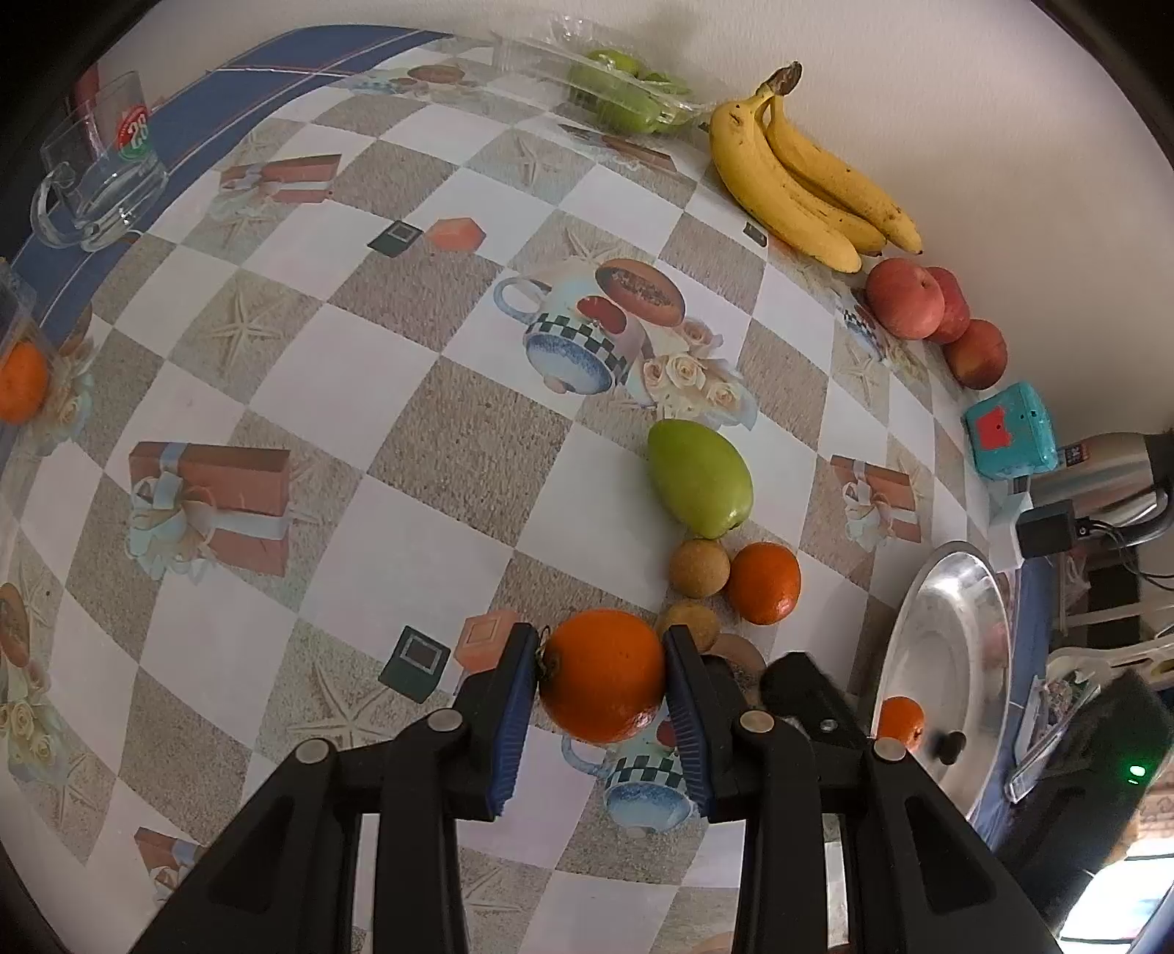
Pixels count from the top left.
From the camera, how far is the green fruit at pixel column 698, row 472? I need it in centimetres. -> 17.1 cm.
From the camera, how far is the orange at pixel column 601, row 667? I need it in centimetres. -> 10.2 cm.
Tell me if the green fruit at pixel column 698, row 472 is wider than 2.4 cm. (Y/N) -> Y.
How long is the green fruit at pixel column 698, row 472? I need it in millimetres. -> 51 mm.
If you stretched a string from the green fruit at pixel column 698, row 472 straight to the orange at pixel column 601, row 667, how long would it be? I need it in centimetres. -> 9.5 cm.
